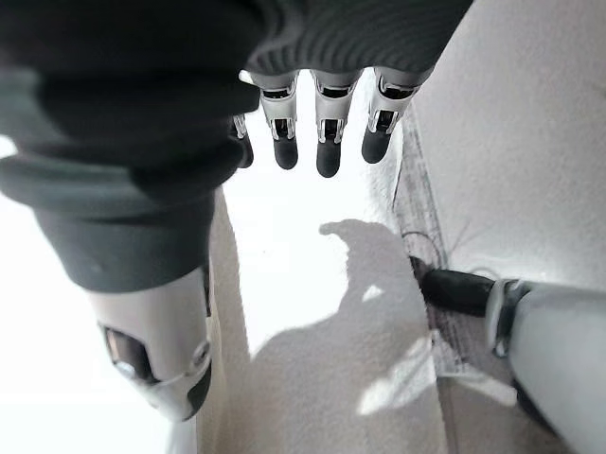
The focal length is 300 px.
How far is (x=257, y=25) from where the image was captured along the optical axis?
2.16 inches

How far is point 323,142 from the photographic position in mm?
171

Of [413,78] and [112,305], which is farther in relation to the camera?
[413,78]

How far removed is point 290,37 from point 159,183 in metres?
0.041

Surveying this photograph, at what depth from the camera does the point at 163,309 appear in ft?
0.238

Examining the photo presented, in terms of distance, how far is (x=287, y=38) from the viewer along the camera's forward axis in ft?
0.207

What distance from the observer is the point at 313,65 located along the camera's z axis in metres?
0.076

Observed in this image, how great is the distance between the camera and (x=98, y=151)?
0.166 feet

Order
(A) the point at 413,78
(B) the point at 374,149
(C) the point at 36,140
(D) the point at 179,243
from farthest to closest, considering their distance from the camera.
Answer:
(B) the point at 374,149 → (A) the point at 413,78 → (D) the point at 179,243 → (C) the point at 36,140

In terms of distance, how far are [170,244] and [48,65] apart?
1.42 inches

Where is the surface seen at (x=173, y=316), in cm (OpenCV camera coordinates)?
(-2.9, 1.9, 7.5)

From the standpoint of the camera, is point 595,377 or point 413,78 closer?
point 413,78

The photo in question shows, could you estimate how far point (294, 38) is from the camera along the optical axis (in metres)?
0.064

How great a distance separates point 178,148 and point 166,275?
0.029 meters

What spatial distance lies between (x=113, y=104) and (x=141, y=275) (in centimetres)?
3.6

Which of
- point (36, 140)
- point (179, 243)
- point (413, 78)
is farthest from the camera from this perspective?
point (413, 78)

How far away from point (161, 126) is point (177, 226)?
0.069ft

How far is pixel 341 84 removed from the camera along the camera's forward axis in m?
0.125

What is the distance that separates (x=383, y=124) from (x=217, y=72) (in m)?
0.107

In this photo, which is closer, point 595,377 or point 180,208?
point 180,208

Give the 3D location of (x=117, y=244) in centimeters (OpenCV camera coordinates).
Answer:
(-3.5, 0.1, 6.2)

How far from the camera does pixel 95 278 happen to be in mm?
65

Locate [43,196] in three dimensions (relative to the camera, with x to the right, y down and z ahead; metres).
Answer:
(-0.043, -0.008, 0.052)
